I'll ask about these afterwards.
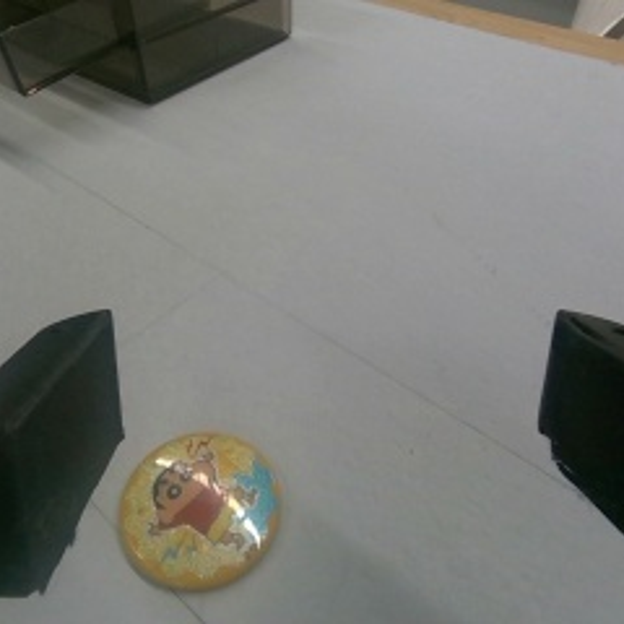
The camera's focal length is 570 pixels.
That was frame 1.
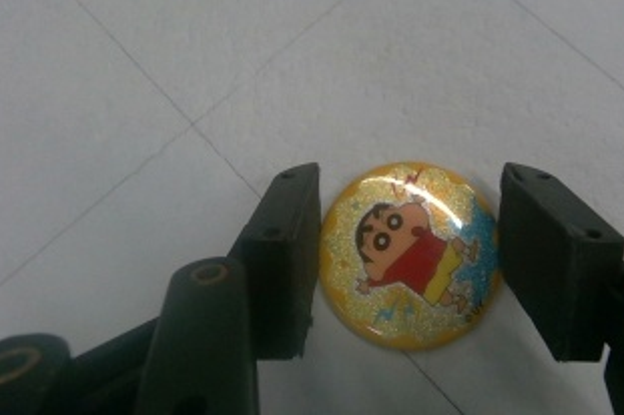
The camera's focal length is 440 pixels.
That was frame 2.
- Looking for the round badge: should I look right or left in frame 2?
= right
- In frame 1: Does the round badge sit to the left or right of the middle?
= left
